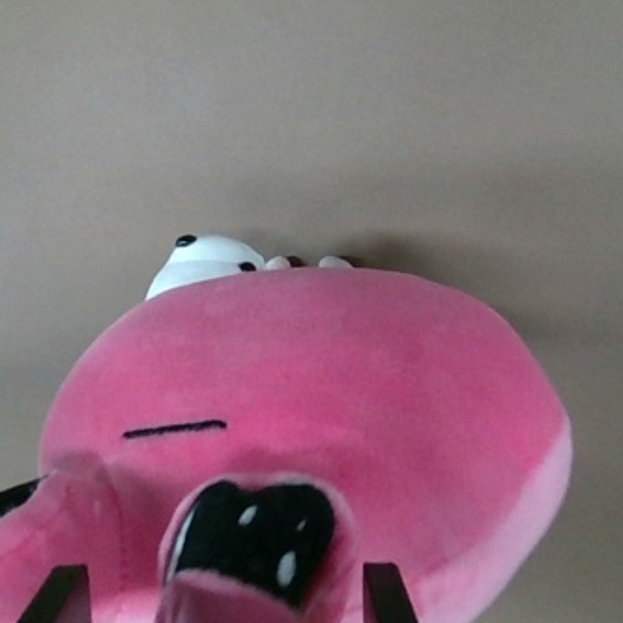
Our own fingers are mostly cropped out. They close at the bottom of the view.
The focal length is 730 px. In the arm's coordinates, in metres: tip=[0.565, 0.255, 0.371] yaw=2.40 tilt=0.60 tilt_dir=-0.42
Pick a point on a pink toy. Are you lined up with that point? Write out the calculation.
Pink toy: at (270, 431)
Spot straight below the gripper: (230, 588)
Error right in the picture ≈ -0.015 m, ignoring height (the point only appears right of the landing spot because of the viewpoint)
Error up in the picture ≈ 0.020 m
Picture right, in the arm's axes = (cos(yaw), sin(yaw)) = (cos(2.40), sin(2.40)) = (-0.737, 0.675)
Picture up, in the arm's axes = (-sin(yaw), cos(yaw)) = (-0.675, -0.737)
Move = error right * picture right + error up * picture up = -0.015 * (-0.737, 0.675) + 0.020 * (-0.675, -0.737) = (-0.002, -0.025) m
Target = tip + move = (0.565, 0.255) + (-0.002, -0.025) = (0.563, 0.230) m
Distance to move = sqrt((-0.002)^2 + (-0.025)^2) = 0.025 m
Lined up (within 0.02 m)? 0.025 >= 0.02, so no
